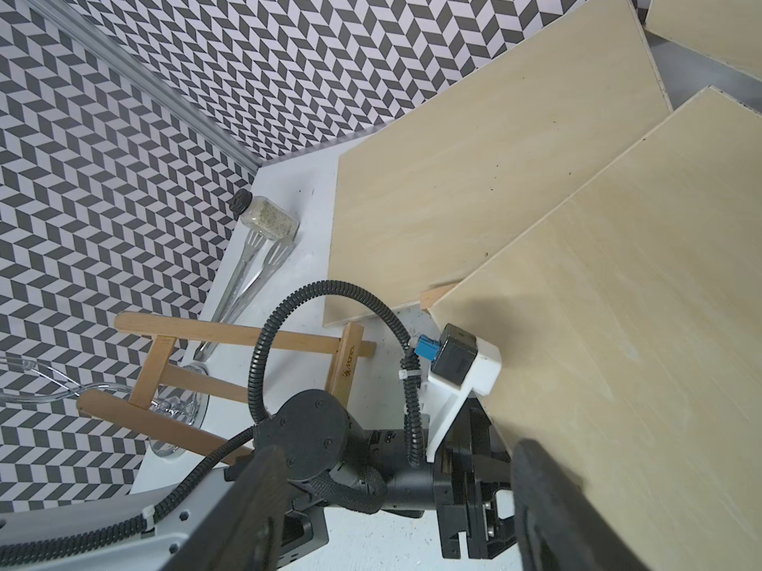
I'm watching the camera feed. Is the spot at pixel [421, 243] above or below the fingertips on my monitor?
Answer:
Above
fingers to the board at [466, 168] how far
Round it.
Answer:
Roughly 41 centimeters
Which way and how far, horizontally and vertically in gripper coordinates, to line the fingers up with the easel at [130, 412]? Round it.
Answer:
22 centimeters to the left; 18 centimeters down
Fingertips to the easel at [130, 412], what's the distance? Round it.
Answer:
Roughly 34 centimeters
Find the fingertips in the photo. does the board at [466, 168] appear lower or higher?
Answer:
Higher
